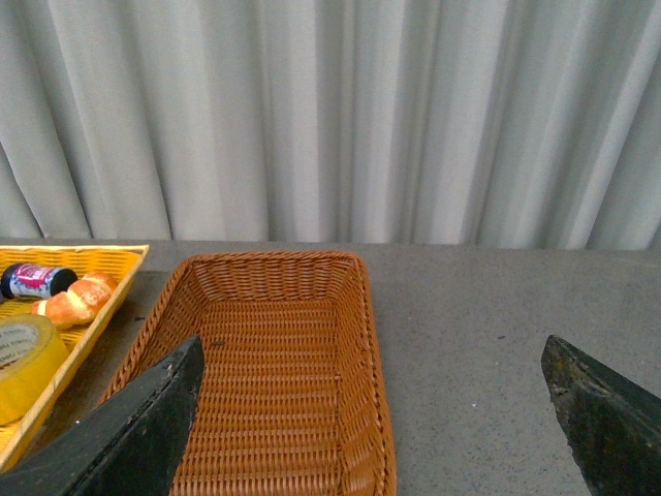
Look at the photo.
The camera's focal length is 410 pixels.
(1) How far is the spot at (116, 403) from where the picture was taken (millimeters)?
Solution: Somewhere near 72mm.
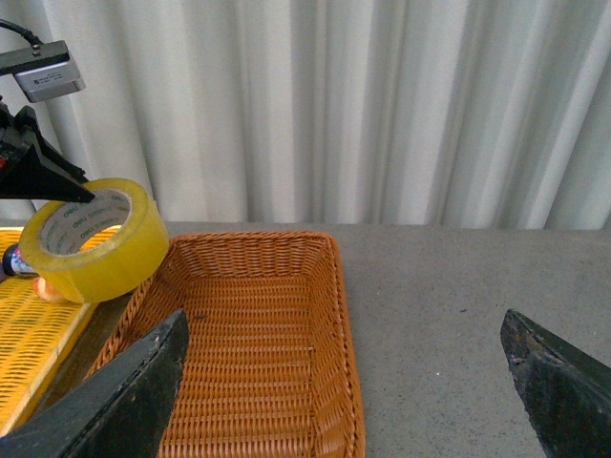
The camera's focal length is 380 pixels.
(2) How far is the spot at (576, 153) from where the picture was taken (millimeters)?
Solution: Somewhere near 644mm.
